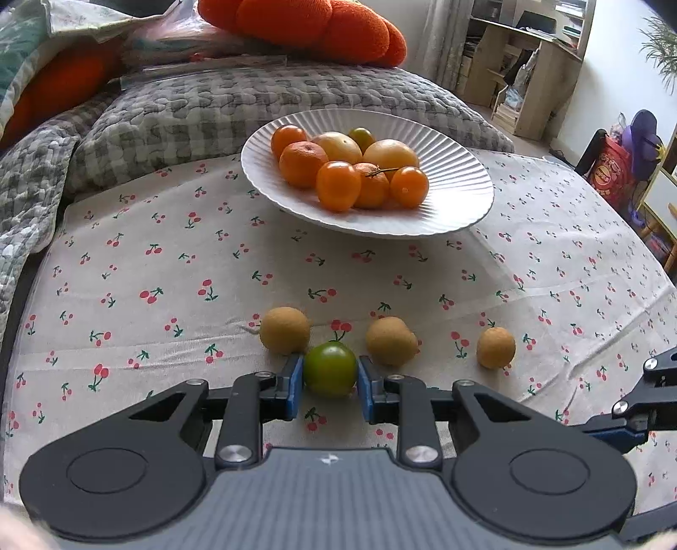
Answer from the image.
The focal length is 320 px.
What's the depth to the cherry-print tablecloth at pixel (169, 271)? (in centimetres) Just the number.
20.2

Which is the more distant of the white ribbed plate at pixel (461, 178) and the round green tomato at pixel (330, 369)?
white ribbed plate

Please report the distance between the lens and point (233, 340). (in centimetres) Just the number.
17.4

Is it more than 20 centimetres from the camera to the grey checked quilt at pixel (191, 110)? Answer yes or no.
Yes

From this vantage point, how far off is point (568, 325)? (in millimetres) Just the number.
200

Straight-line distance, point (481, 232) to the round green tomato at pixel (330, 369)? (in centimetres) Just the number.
19.8

